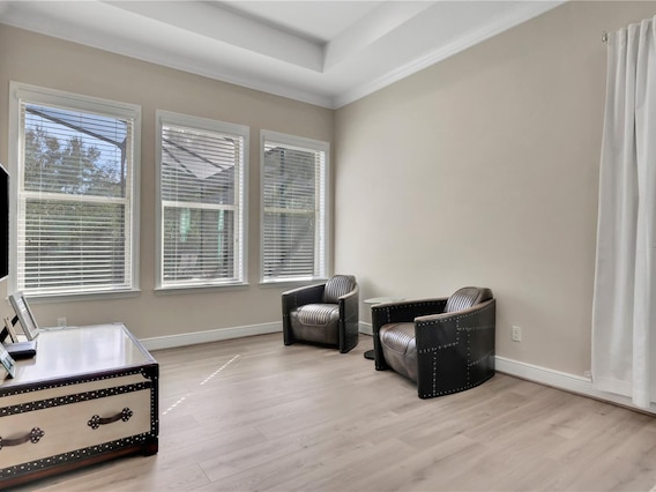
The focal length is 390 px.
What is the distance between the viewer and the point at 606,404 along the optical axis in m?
2.73

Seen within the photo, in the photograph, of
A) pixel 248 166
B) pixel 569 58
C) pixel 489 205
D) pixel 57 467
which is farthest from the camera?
pixel 248 166

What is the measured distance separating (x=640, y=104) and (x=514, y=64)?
110 centimetres

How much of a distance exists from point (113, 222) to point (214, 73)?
1.94m

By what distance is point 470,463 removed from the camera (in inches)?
78.0

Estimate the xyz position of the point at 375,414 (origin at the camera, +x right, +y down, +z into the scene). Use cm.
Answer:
(31, 109, 257)

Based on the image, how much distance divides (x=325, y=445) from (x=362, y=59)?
367 cm

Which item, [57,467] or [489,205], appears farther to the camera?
[489,205]

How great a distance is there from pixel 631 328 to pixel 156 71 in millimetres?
4636

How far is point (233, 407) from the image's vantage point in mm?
2658

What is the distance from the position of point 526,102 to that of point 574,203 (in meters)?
0.94

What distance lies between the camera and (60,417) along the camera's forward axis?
1.85 metres

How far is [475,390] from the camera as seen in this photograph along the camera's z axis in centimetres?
300

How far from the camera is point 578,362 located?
2.93m

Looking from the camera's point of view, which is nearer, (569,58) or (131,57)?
(569,58)

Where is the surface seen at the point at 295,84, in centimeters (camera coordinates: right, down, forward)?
(-40, -197, 481)

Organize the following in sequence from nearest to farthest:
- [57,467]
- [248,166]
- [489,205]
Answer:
[57,467] → [489,205] → [248,166]

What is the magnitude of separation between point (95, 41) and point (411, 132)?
3.22 m

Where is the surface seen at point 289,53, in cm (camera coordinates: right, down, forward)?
(-41, -206, 421)

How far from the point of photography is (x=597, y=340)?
2.72 metres

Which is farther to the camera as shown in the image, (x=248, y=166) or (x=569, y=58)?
(x=248, y=166)

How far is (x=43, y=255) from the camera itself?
11.4 ft

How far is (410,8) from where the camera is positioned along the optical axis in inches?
134
